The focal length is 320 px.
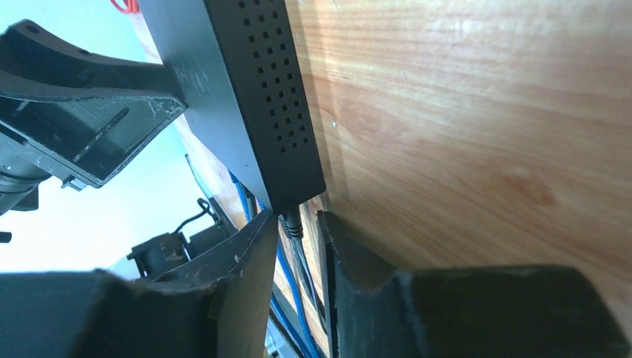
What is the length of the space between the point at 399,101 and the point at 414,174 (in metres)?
0.020

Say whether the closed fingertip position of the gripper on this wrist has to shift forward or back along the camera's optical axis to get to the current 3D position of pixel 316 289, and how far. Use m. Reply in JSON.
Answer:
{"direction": "forward", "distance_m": 0.070}

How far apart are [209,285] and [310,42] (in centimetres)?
7.7

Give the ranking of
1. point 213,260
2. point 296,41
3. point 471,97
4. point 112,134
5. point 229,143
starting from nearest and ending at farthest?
point 471,97 < point 213,260 < point 296,41 < point 229,143 < point 112,134

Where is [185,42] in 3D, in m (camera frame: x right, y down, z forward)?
(-0.054, -0.058, 0.136)

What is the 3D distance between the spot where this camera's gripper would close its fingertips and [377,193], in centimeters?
5.4

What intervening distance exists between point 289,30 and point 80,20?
652mm

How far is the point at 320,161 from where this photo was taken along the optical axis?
13.1cm

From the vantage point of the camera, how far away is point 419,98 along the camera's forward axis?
0.238 feet

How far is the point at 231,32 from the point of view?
100 mm

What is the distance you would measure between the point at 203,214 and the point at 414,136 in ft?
1.870

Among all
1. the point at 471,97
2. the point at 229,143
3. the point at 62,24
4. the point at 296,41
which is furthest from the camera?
the point at 62,24

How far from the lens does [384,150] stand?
0.300 ft

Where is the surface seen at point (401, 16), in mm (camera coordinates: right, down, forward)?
(19, -34, 67)

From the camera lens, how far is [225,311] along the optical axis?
0.068 metres

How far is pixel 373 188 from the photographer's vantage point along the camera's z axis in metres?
0.105

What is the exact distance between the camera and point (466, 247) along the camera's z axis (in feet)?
0.260

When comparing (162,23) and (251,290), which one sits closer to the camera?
(251,290)

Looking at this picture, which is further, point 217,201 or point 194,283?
point 217,201

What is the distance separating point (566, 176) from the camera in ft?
0.172

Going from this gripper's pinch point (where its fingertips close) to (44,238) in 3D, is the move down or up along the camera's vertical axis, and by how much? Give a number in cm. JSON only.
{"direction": "down", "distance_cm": 11.2}

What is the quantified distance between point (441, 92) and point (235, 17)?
0.068m

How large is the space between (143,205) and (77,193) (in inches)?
5.25

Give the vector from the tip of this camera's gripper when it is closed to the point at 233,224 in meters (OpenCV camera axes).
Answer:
(-0.120, 0.058, 0.359)

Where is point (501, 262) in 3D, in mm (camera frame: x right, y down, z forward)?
(43, 19, 72)

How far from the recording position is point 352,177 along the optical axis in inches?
4.50

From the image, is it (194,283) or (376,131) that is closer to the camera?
(194,283)
